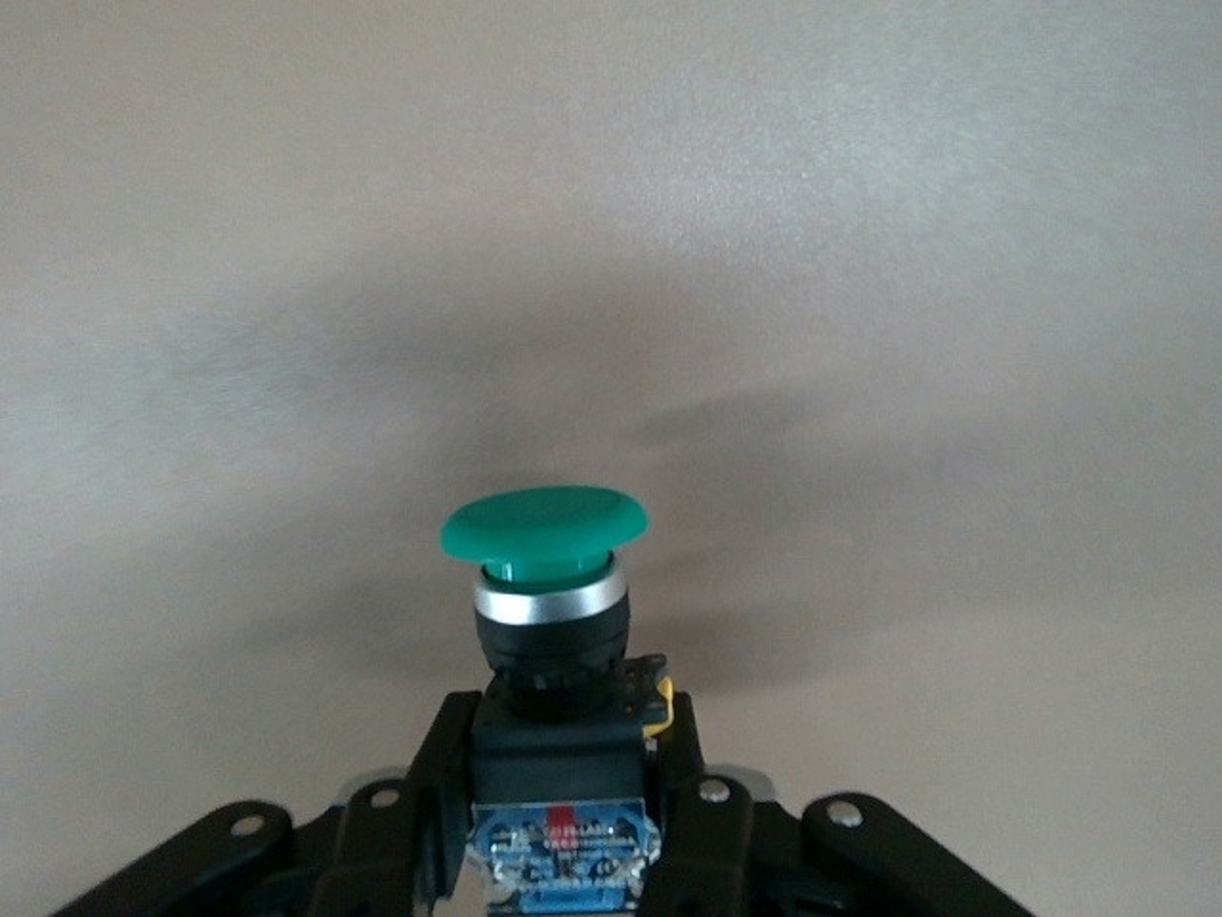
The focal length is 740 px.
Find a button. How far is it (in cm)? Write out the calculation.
Pixel: (543, 530)
Opposite edges: (442, 533), (642, 533)
Apparent size = 642 - 442 = 200 px
Real size: about 3.8 cm
Distance from the camera = focal length * real size / apparent size = 740 * 3.8 / 200 = 14.1 cm
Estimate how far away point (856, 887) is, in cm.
9.8
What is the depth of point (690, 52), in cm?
16.4
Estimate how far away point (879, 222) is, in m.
0.170
